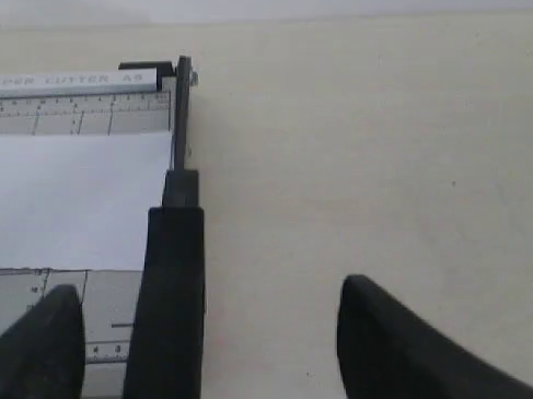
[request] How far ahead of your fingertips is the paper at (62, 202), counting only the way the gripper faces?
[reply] 19.1 centimetres
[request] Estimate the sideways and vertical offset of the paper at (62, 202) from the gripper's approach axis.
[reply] Left 8.5 centimetres and down 5.3 centimetres
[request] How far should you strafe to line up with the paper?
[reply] Left 8.5 centimetres
